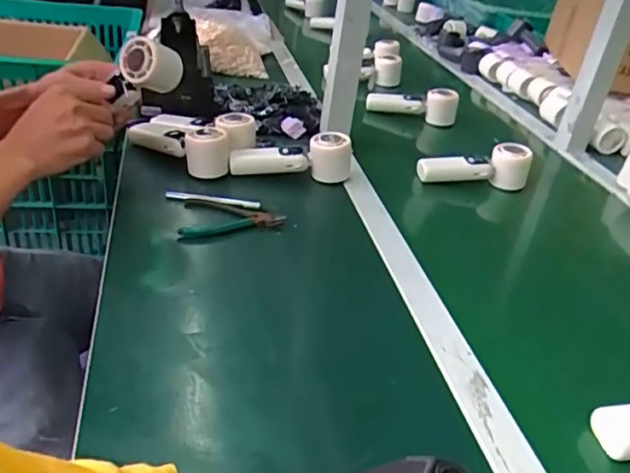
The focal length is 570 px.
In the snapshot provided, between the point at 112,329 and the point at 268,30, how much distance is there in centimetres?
98.0

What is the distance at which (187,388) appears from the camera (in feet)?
1.51

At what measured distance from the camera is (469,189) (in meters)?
0.86

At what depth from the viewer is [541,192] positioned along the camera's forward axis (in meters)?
1.08

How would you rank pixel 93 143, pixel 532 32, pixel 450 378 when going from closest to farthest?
1. pixel 450 378
2. pixel 93 143
3. pixel 532 32

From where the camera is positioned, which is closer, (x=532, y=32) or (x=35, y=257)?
(x=35, y=257)

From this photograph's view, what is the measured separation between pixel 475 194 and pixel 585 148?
285 mm

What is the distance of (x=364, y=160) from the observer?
1.16 meters

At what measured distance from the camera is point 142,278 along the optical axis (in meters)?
0.56

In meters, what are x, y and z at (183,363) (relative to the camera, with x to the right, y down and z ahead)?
(-0.111, 0.107, 0.482)

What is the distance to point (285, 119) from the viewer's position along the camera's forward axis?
906 millimetres

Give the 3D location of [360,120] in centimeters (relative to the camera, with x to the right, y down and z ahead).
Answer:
(8.5, -21.6, 106.7)

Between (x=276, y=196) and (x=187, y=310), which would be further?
(x=276, y=196)

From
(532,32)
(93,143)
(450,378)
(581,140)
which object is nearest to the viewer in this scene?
(450,378)

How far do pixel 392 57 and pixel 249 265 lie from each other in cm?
73.5

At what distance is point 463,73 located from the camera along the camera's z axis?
1.40m

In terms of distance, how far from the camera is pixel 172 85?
0.68 meters

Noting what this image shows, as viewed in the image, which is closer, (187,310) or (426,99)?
(187,310)

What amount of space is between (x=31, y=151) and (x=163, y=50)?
197 mm

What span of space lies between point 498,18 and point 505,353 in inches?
48.97

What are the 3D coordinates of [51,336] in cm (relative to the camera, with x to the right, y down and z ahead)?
(-34.7, 13.2, 75.4)

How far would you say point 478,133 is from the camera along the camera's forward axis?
113.7cm

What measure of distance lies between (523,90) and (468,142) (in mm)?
233
